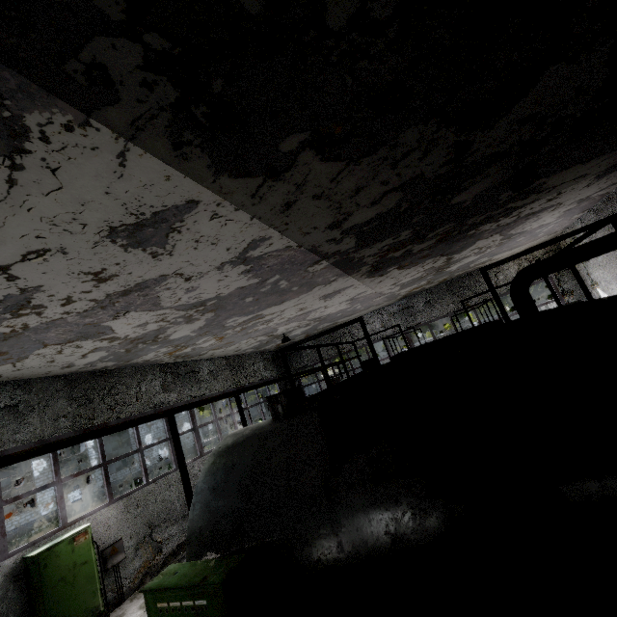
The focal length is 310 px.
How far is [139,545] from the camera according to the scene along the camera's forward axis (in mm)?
9867

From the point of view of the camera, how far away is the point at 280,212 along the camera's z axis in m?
5.05

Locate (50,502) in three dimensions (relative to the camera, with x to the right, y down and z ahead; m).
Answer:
(-22.22, 16.74, 26.58)

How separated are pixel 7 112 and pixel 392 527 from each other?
5.27m

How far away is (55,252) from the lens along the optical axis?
13.5 ft

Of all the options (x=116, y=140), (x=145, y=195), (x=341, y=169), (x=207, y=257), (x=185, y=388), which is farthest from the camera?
(x=185, y=388)

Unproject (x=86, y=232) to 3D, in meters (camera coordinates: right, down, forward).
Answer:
(-2.86, -0.98, 3.97)

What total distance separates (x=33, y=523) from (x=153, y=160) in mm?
30864

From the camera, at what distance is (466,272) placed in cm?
1748

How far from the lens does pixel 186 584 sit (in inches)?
143

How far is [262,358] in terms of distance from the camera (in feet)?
67.4

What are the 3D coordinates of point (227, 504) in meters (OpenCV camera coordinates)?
(-1.22, 2.93, 4.60)

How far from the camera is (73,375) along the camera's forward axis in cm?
1010

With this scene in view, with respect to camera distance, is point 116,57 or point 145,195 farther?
point 145,195

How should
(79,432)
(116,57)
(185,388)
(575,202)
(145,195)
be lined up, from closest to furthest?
(116,57) → (145,195) → (79,432) → (575,202) → (185,388)

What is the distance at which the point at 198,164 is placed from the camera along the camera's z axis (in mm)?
3516

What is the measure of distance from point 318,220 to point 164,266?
2900 millimetres

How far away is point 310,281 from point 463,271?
11391 millimetres

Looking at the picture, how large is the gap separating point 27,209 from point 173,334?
6.71m

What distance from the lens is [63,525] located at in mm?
8461

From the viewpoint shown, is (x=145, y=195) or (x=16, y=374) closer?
(x=145, y=195)

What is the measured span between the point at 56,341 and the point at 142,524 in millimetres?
7083

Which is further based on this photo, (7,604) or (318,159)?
(7,604)
